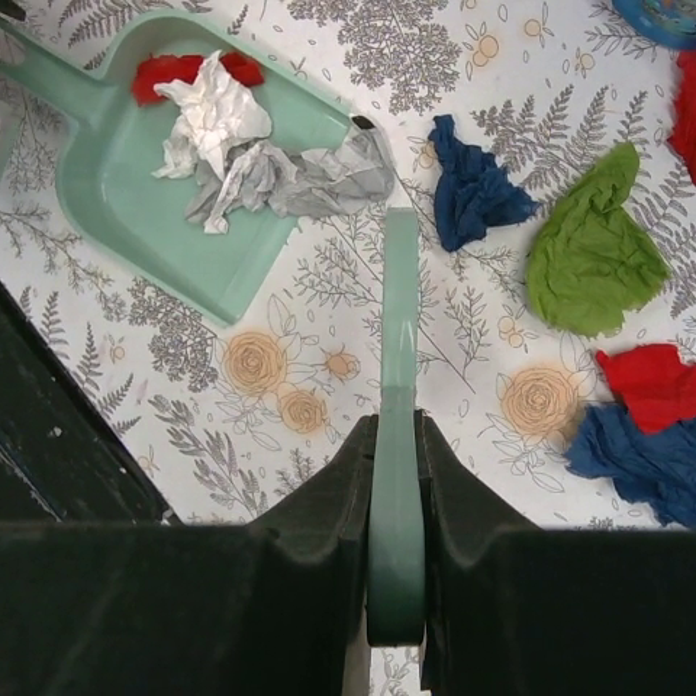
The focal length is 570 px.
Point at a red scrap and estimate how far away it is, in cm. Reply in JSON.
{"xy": [661, 390], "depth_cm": 30.3}
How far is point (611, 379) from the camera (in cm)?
30.7
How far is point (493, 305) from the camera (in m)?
0.323
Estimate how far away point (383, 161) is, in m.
0.319
